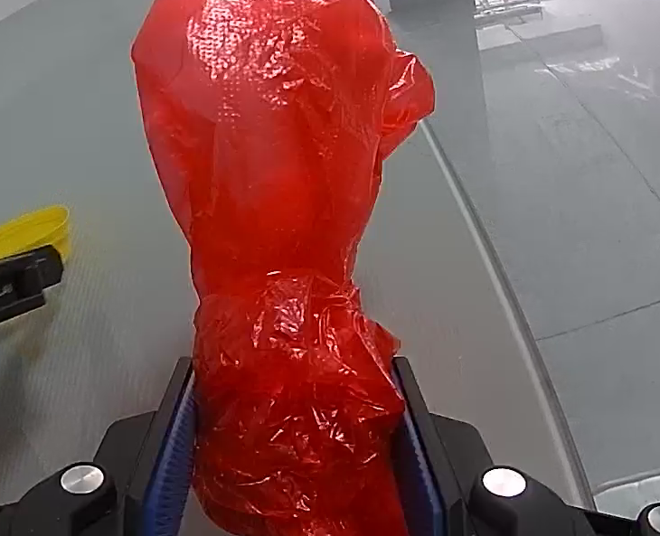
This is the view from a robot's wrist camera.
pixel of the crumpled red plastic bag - column 289, row 193
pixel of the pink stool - pink stool not found
